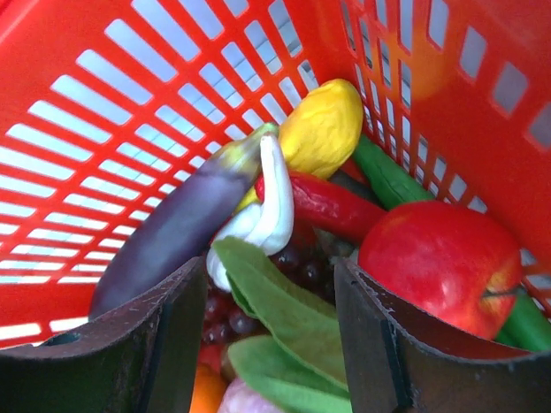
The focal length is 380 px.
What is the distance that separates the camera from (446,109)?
0.504 ft

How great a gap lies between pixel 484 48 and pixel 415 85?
0.197ft

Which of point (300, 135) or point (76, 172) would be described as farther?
point (300, 135)

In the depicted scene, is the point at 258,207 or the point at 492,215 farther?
the point at 258,207

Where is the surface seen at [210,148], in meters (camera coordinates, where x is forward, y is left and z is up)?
(0.249, 0.042, 0.038)

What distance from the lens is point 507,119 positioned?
0.389 feet

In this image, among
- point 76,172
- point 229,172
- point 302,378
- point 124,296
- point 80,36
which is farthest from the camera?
point 124,296

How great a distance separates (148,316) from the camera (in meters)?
0.086

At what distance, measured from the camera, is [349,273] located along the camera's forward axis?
0.122 meters

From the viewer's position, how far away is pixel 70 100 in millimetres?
171

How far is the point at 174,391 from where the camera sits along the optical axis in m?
0.097

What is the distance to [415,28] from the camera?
13.4 centimetres

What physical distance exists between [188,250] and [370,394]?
0.597 ft

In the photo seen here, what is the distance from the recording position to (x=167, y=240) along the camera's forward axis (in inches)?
9.88

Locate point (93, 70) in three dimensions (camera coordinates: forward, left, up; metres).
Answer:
(0.165, 0.078, 0.059)

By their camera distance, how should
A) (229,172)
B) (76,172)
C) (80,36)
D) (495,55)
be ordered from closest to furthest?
1. (495,55)
2. (80,36)
3. (76,172)
4. (229,172)

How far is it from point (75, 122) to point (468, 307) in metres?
0.197

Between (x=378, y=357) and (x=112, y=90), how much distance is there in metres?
0.162

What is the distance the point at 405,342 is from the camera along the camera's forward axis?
0.071 meters

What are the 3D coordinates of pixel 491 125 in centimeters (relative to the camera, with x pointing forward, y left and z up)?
(13.0, -7.4, 2.8)

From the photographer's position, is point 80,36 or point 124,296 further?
point 124,296

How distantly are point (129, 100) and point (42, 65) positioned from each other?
0.041 meters

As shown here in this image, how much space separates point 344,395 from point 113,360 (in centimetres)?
14.3
